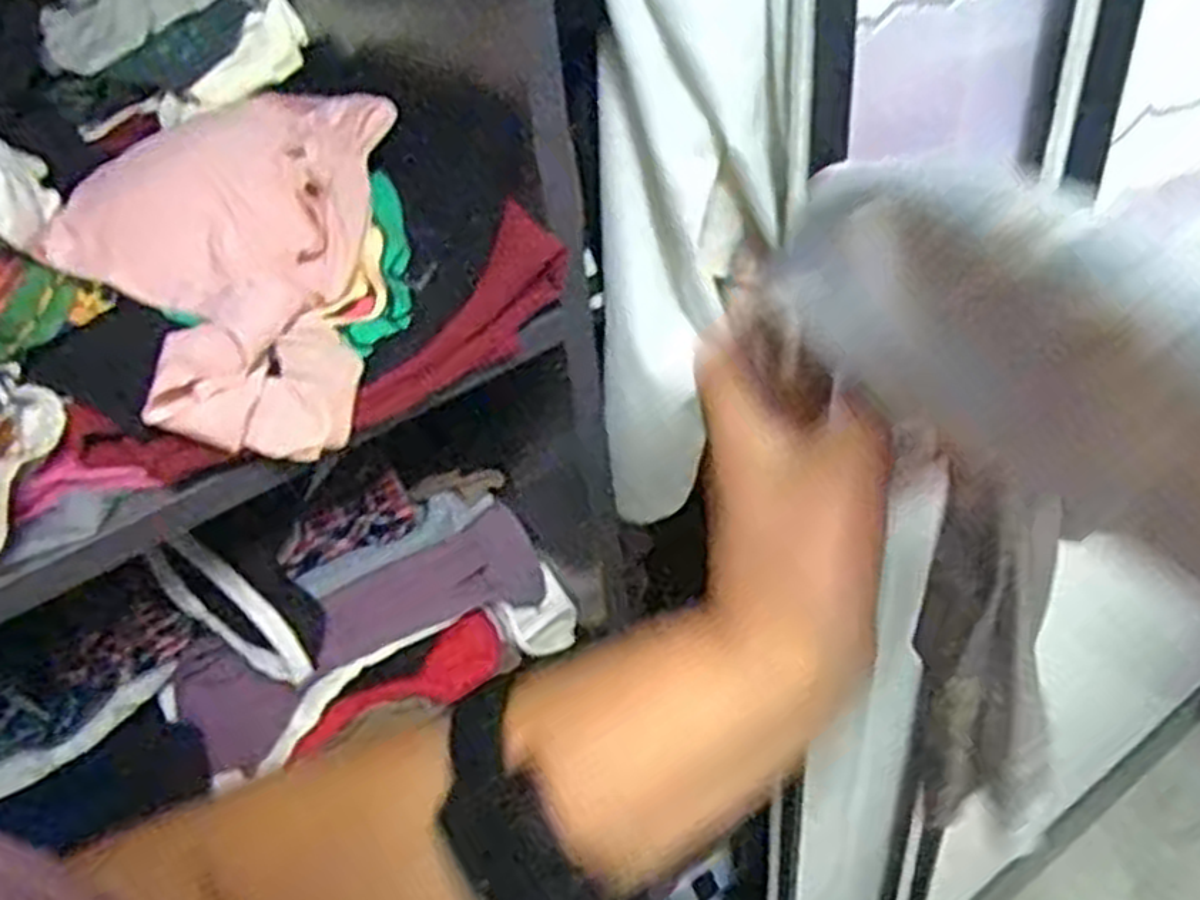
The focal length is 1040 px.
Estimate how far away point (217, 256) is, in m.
0.456
